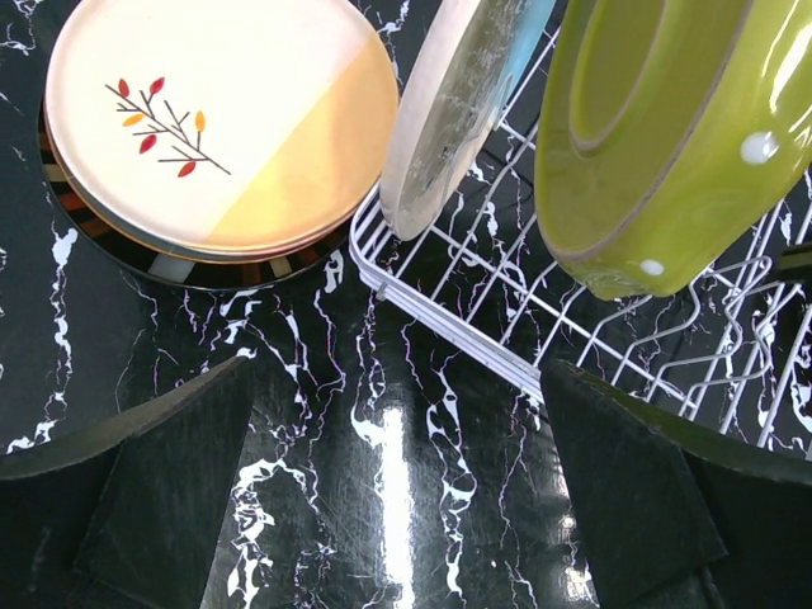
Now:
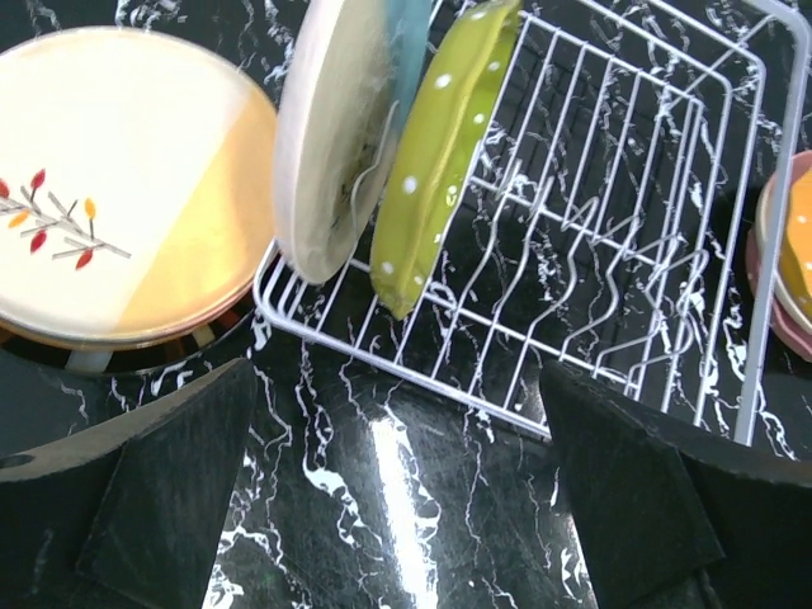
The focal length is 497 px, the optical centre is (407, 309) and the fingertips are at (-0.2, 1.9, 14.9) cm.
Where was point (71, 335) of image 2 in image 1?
[163, 238]
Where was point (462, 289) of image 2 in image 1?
[536, 276]
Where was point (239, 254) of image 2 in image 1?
[330, 194]
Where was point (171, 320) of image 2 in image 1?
[255, 244]
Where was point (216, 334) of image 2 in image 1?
[293, 268]
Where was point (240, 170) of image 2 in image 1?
[346, 112]
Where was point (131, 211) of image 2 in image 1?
[237, 131]
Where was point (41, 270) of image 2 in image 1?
[146, 171]
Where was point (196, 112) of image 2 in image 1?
[313, 47]
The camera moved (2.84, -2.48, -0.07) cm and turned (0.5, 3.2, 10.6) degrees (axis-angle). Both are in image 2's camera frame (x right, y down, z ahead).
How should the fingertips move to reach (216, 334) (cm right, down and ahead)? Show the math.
Same point in image 1: (293, 268)
Lens distortion: small
Corrected for the turn = (293, 268) rotated by (-0.5, -3.2, -10.6) degrees = (258, 296)
Shift in x = 258 − 216 = 42 px
Pixels from centre = 258 − 407 = -149 px
Depth = (focal length × move right − pixels from centre × move ahead) / shift = (497 × 2.84 − (-149) × (-0.07)) / 42 = (1411.48 − 10.43) / 42 = 1401.05 / 42 = 33.4 cm
Right of the camera = (x − centre x) × depth / focal length = (216 − 407) × 33.4 / 497 = -12.8 cm
Down from the camera = (y − centre y) × depth / focal length = (334 − 309) × 33.4 / 497 = 1.7 cm
Offset = (right, down, depth) − fingertips = (-12.8, 1.7, 33.4) − (-0.2, 1.9, 14.9) = (-12.6, -0.2, 18.5) cm
Would closing now pinch that exact spot? no
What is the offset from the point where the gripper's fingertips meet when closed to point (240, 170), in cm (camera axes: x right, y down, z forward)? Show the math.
Same point in image 1: (346, 112)
Lens distortion: small
Corrected for the turn = (346, 112) rotated by (-0.5, -3.2, -10.6) degrees = (283, 132)
Shift in x = 283 − 240 = 43 px
Pixels from centre = 283 − 407 = -124 px
Depth = (focal length × move right − pixels from centre × move ahead) / shift = (497 × 2.84 − (-124) × (-0.07)) / 43 = (1411.48 − 8.68) / 43 = 1402.8 / 43 = 32.6 cm
Right of the camera ≈ -11.1 cm
Down from the camera ≈ -9.2 cm
Offset = (right, down, depth) − fingertips = (-11.1, -9.2, 32.6) − (-0.2, 1.9, 14.9) = (-10.9, -11.1, 17.7) cm
Would closing now pinch that exact spot? no
